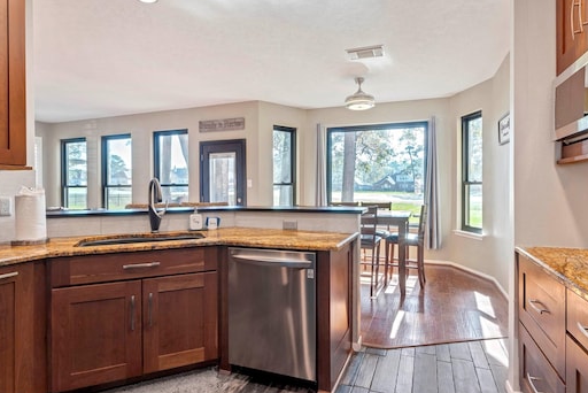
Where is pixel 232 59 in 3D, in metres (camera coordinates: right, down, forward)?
(-0.64, -1.44, 3.55)

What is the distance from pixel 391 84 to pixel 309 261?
3282 millimetres

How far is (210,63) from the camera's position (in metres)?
3.68

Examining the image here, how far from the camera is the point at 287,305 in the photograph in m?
2.03

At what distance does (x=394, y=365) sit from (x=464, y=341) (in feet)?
2.44

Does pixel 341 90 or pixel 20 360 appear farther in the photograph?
pixel 341 90

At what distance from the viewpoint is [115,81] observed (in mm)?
4273

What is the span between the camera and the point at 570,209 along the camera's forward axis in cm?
178

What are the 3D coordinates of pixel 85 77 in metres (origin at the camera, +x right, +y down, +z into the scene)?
(-2.52, -1.44, 4.12)

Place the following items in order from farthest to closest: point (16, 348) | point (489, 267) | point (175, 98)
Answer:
point (175, 98) → point (489, 267) → point (16, 348)

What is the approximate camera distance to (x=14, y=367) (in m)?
1.72

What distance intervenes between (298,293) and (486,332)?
6.22 feet

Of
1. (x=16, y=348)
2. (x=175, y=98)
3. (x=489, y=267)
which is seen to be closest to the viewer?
(x=16, y=348)

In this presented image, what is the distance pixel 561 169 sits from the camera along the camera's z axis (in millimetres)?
1790

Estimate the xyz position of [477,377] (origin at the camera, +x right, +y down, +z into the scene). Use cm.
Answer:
(118, 116, 220)

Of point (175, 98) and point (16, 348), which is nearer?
point (16, 348)

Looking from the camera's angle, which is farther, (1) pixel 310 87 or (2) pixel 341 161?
(2) pixel 341 161

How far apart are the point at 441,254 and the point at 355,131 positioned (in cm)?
239

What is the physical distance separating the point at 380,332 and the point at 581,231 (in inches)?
66.2

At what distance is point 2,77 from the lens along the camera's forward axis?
1.85 meters

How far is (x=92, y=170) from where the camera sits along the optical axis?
6.60 m

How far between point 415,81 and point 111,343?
13.6 ft

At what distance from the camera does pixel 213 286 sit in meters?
2.20
